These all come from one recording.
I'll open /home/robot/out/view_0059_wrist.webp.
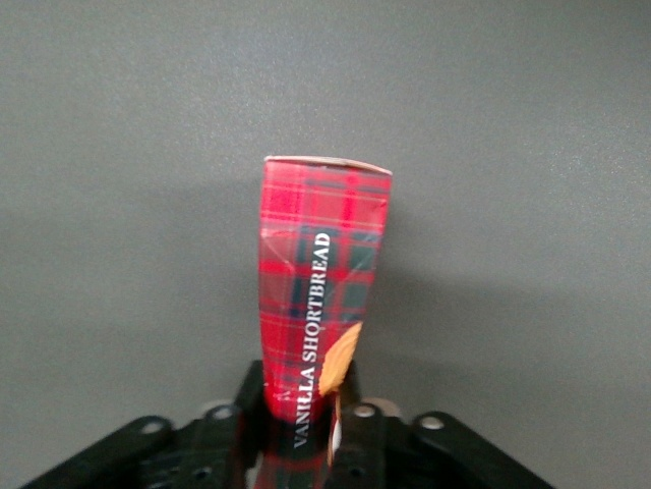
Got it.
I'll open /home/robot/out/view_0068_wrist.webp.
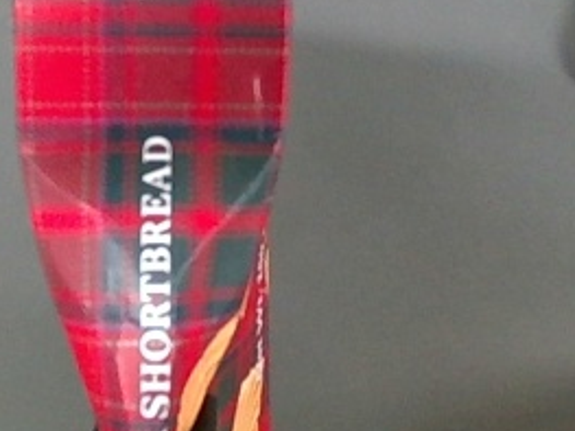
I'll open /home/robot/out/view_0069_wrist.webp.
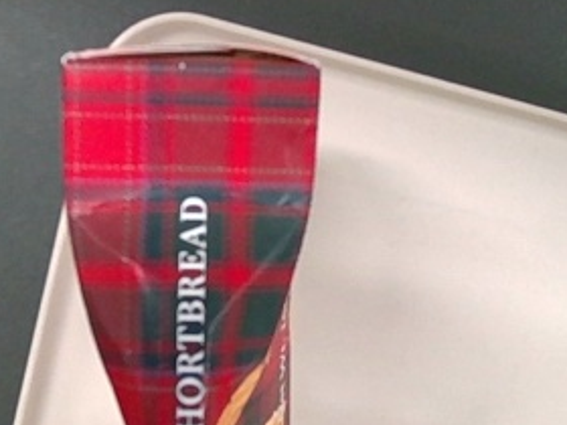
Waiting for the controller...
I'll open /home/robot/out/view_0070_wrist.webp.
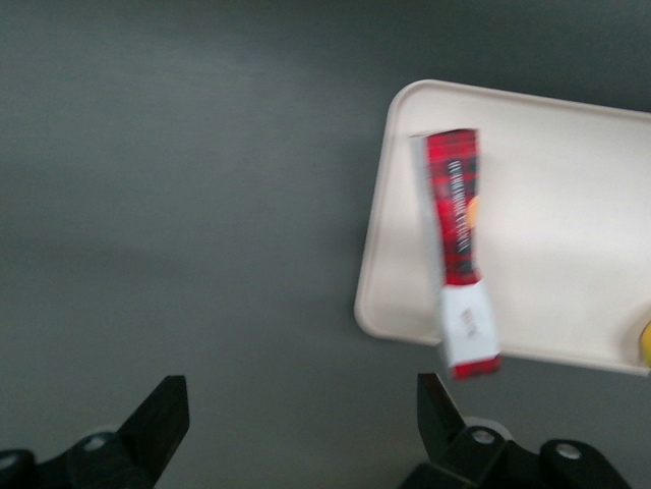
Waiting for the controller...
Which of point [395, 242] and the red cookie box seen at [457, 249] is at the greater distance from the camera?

point [395, 242]

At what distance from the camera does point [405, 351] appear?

~45 cm

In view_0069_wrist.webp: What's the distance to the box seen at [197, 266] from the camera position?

~14 cm

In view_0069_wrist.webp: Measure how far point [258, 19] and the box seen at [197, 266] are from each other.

~19 cm

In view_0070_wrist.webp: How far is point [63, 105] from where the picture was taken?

~39 cm

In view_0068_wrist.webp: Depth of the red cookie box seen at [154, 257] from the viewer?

~14 cm

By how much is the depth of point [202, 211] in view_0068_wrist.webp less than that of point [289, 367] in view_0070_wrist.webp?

31 cm

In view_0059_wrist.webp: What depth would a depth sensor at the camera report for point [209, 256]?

~23 cm

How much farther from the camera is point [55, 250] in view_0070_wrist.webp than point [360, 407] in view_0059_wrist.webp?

31 cm

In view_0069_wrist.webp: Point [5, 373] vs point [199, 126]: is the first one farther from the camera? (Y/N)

Y

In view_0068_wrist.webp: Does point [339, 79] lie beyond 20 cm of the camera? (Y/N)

Y

